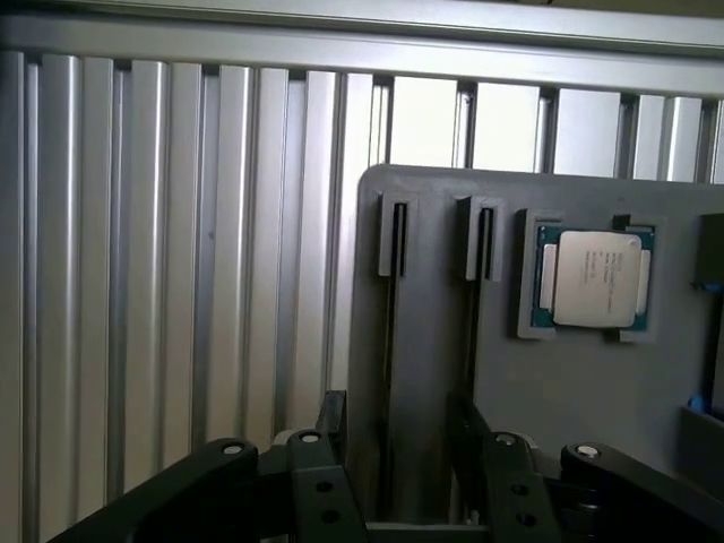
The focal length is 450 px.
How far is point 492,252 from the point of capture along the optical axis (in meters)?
0.18

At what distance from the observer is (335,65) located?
0.679 feet

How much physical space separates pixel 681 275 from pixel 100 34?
0.968 ft

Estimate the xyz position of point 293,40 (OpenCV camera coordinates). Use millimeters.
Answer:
(-31, -110, 206)

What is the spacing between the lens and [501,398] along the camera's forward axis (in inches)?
8.32

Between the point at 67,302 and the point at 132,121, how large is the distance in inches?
3.58

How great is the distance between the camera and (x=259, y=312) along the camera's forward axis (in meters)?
0.21

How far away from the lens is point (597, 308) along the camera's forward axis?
0.645ft

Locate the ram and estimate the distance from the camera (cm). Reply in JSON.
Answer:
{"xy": [389, 338], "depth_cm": 20.9}

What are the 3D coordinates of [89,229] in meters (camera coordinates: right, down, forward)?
(-0.128, -0.023, 0.208)

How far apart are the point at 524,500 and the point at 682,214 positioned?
194 mm

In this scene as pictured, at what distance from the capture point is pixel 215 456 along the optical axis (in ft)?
0.31

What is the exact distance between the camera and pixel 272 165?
0.687ft

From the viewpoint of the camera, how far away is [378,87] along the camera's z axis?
212mm

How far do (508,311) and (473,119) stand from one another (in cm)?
9.3
